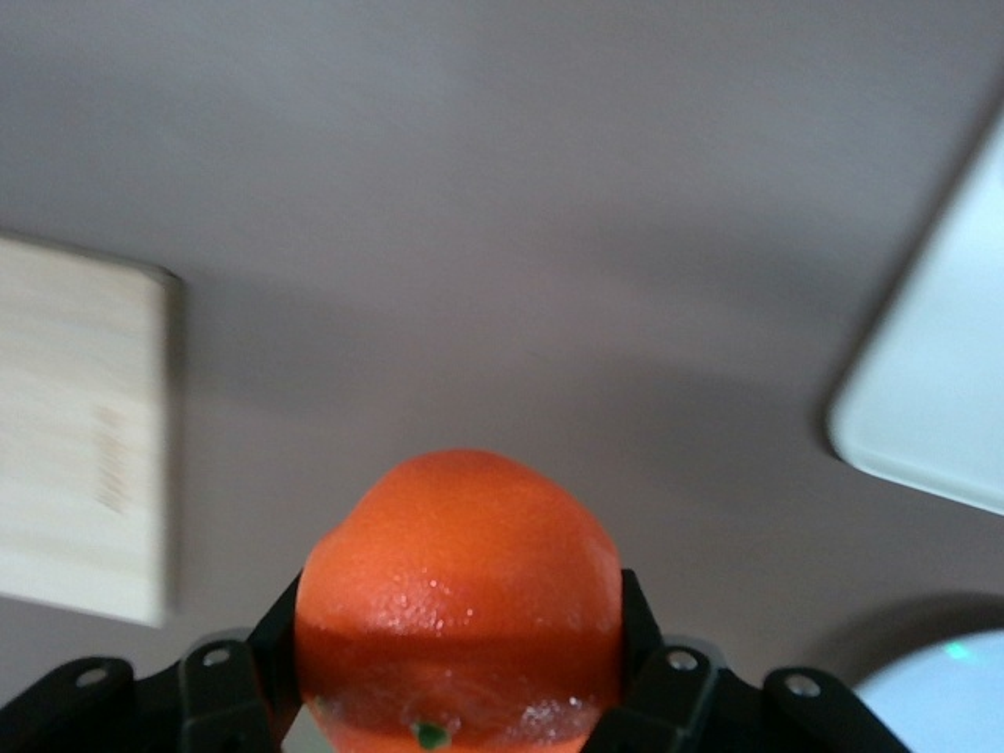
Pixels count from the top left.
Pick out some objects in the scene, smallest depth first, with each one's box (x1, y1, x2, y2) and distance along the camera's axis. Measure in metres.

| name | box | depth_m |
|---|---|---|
| wooden cutting board | [0, 235, 179, 624] | 0.324 |
| white tray | [830, 115, 1004, 513] | 0.331 |

